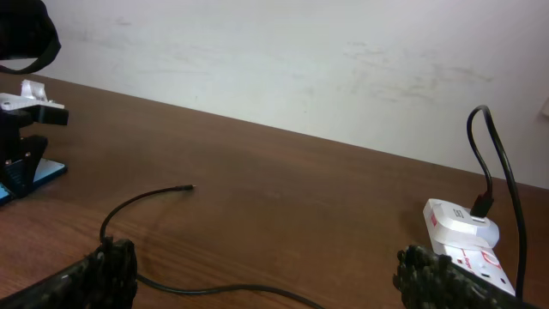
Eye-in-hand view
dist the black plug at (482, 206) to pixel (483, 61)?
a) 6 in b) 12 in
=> b
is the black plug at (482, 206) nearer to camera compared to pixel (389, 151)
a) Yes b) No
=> a
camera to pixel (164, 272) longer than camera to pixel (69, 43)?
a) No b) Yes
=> a
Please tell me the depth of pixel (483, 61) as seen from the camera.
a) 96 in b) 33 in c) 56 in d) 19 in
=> d
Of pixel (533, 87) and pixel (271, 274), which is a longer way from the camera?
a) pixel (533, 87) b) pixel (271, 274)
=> a
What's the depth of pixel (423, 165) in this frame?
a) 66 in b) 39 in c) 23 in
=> c
